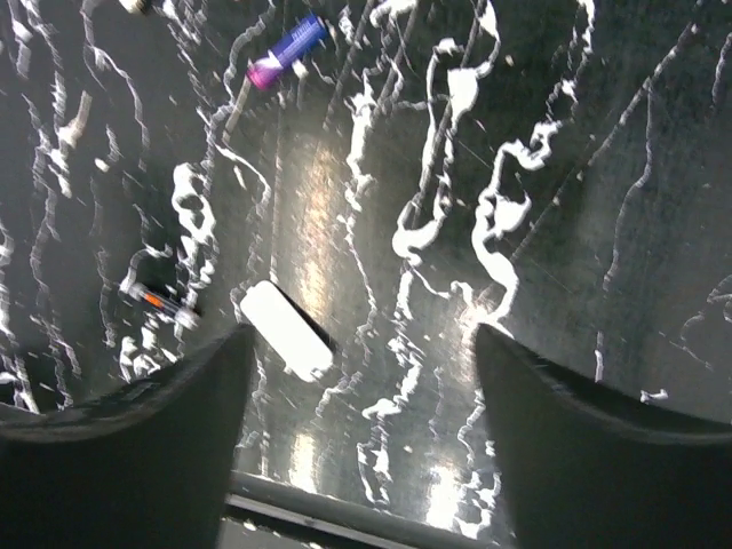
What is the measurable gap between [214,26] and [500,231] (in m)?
0.176

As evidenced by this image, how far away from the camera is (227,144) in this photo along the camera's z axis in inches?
9.43

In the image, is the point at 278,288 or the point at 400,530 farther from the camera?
the point at 400,530

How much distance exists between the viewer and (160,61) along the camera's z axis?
0.771ft

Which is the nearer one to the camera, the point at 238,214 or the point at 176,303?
the point at 238,214

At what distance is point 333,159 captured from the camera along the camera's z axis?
228mm

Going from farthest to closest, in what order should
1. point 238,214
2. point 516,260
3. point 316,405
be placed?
point 316,405 → point 238,214 → point 516,260

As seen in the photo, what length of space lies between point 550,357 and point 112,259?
0.265 metres

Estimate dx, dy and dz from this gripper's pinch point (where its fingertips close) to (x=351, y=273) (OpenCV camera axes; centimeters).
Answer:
(-0.8, -2.2, 9.5)

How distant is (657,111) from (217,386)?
203 mm

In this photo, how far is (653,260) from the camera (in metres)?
0.205

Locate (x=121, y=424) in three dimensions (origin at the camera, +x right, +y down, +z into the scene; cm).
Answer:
(-4.0, 2.3, 7.1)

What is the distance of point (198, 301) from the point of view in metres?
0.273

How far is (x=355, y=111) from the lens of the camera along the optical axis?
0.219 meters

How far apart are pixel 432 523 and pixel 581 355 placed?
14.4cm

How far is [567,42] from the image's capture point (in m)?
0.189

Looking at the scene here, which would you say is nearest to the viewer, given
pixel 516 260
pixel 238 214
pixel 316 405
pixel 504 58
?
pixel 504 58

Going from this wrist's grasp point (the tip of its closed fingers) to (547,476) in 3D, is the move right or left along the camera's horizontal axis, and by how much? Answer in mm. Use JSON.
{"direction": "right", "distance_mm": 37}

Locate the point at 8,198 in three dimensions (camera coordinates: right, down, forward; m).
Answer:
(-0.234, -0.052, 0.286)

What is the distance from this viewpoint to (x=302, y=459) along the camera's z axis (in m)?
0.290

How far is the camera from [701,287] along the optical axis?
20.4 centimetres

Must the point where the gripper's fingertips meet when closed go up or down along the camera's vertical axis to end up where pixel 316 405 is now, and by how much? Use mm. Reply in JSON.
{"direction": "down", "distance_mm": 58}

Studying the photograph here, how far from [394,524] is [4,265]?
31.5 cm

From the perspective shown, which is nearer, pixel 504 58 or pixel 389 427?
pixel 504 58

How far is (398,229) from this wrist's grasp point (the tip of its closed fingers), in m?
0.094

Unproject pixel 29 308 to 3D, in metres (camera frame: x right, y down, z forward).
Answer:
(-0.239, 0.020, 0.310)

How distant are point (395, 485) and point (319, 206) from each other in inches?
6.97
